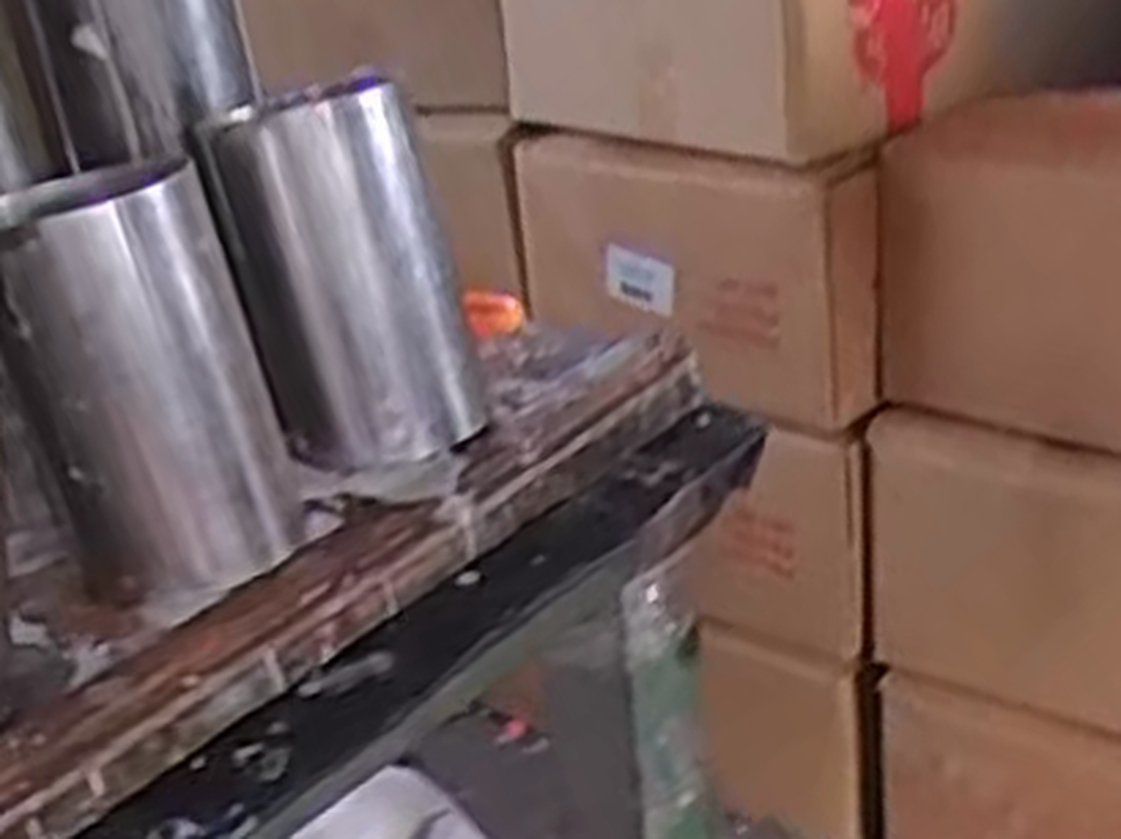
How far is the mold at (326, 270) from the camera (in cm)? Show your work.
Opposite edges: (298, 90), (407, 463)
Real size ≈ 13.8 cm
Size in the image = sqrt((407 - 298)^2 + (463 - 90)^2) = 389 px
Focal length ≈ 1590 px
Distance = focal length * real size / size in the image = 1590 * 13.8 / 389 = 56.4 cm
